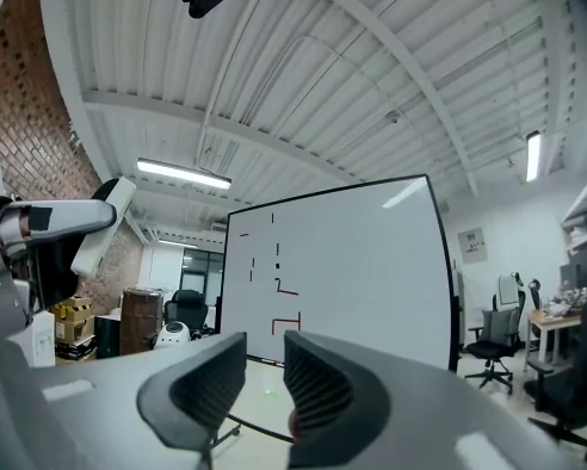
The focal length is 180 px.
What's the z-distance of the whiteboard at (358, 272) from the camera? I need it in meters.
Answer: 0.79
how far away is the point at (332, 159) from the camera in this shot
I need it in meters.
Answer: 2.45
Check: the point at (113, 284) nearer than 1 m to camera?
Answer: No.
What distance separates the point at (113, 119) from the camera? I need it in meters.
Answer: 1.28
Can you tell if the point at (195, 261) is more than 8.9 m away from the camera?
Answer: No.
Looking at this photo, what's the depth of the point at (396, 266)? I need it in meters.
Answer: 0.74
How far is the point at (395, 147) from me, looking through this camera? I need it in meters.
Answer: 2.19
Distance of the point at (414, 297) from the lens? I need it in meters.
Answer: 0.67
